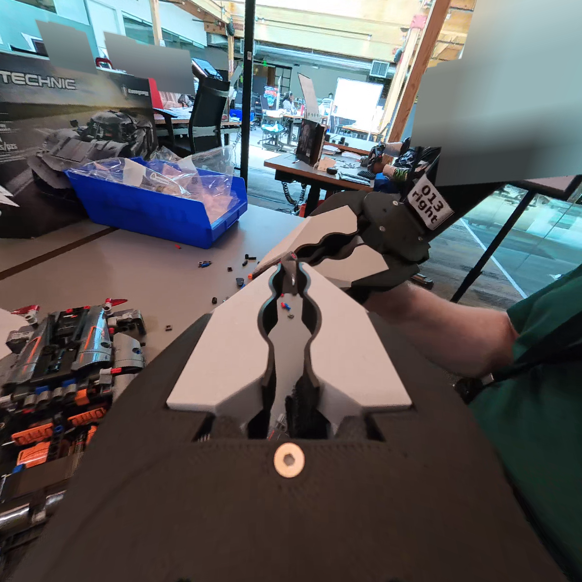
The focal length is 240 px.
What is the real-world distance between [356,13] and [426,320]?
726.7cm

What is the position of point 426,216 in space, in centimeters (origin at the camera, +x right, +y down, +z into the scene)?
(11.7, -6.4, 21.0)

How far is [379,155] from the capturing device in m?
1.838

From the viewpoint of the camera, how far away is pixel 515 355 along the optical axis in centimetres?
27.2

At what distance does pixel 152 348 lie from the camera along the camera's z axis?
304 mm

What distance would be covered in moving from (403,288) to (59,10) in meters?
7.988

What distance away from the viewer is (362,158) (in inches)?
83.99

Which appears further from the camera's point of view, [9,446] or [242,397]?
[9,446]

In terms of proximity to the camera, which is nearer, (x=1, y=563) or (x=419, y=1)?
(x=1, y=563)

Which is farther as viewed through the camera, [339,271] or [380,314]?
[380,314]

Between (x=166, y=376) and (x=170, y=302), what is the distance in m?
0.336

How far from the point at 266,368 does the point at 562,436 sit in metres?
0.252

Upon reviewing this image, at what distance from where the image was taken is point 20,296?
338 millimetres

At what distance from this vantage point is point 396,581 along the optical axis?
0.118ft

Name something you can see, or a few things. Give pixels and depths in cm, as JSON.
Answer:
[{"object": "grey table", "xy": [126, 274], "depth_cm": 40.9}]

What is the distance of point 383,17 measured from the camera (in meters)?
4.827

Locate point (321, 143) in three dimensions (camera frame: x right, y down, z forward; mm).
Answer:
(211, -1010, 1673)

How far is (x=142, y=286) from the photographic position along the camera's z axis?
1.276 feet
